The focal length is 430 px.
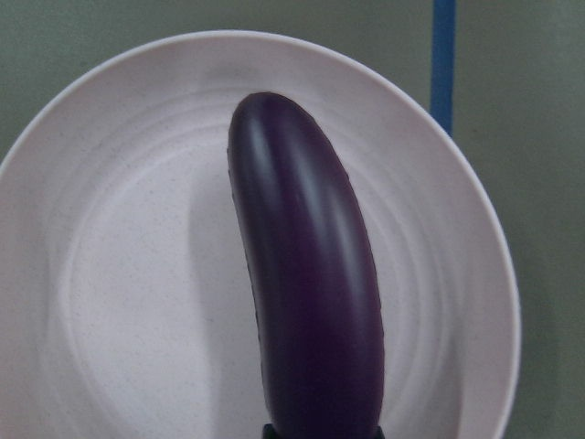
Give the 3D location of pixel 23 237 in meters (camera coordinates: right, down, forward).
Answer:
(-0.121, 0.007, 0.190)

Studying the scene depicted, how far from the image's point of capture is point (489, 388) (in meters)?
0.159

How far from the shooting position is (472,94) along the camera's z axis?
7.44 inches

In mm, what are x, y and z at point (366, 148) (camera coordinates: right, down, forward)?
(32, -31, 182)

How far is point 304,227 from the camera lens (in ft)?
0.422

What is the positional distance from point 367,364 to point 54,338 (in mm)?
151

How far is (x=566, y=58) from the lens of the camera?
0.186 m

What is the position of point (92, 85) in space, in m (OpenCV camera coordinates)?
(-0.083, -0.056, 0.176)

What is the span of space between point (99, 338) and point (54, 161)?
83 mm

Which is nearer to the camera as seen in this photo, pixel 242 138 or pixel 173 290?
pixel 242 138

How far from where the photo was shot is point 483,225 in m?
0.158

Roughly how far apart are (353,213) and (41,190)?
0.461ft

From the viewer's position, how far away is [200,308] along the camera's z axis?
19.3cm

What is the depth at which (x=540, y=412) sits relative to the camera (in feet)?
0.599

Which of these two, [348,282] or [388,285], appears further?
[388,285]

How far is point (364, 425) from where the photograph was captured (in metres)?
0.132

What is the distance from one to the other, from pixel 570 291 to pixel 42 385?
0.238 meters

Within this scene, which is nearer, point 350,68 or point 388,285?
point 350,68

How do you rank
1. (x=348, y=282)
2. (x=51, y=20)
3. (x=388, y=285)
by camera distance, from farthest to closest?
(x=51, y=20) > (x=388, y=285) > (x=348, y=282)

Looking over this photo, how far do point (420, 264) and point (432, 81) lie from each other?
82 mm

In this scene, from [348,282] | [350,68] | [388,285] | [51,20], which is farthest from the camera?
[51,20]

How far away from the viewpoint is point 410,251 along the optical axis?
0.595ft

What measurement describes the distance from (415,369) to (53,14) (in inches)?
9.49
